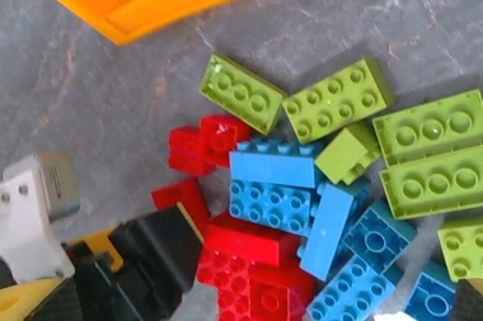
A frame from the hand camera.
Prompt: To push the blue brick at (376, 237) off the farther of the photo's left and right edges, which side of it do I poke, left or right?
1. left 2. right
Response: 2

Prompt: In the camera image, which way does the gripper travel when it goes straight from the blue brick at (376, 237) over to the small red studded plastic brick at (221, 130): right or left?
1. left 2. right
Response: 1

